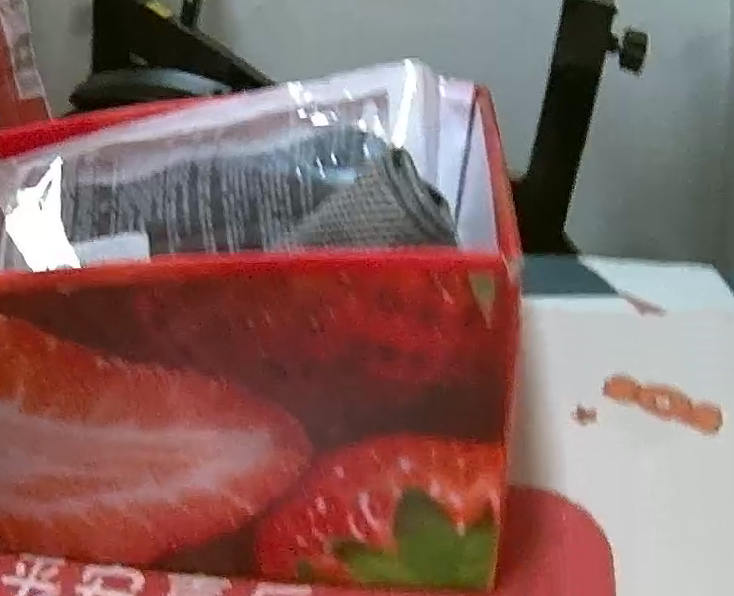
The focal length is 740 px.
Tell me how far into the scene the red strawberry-print box at (167, 419) sits, measured from the camera. Report lengths in m. Tell me briefly.
Answer: It's about 0.216 m away.
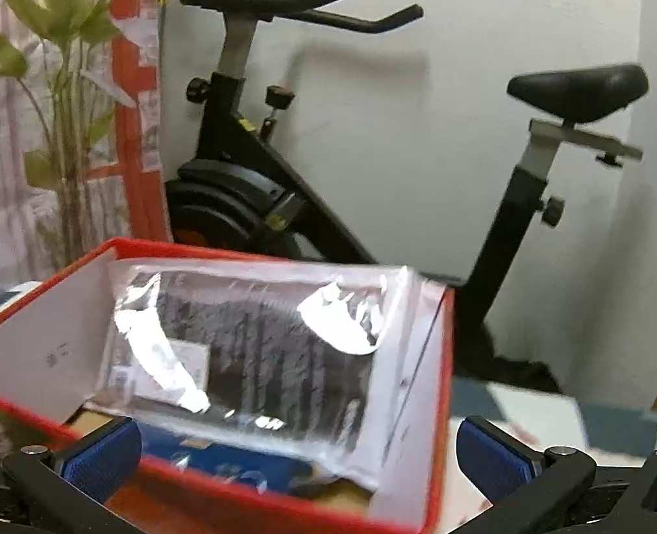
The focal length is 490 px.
Tell me how far into the scene the point at (458, 403) sits, measured from the camera. Report lengths in m. Tell me briefly.
Answer: It's about 0.433 m away.
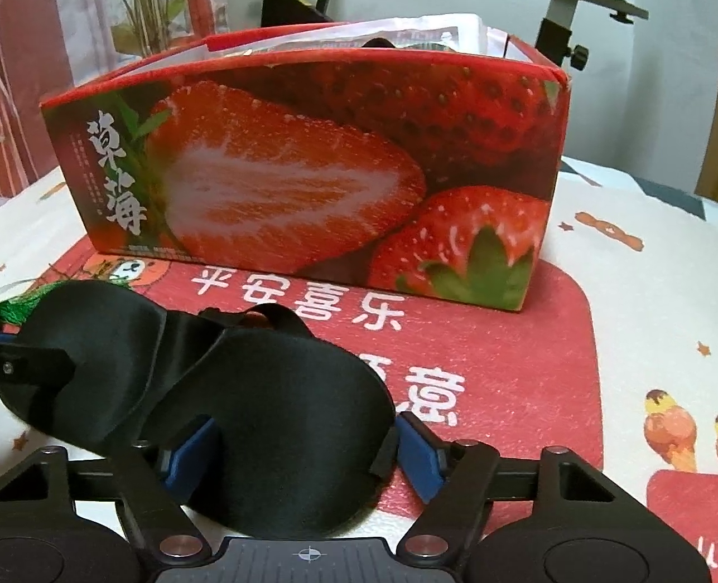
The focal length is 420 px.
Tell me how far into the scene the red printed mat at (519, 359) sits, measured from the camera. Report lengths in m. Tell me briefly.
Answer: It's about 0.190 m away.
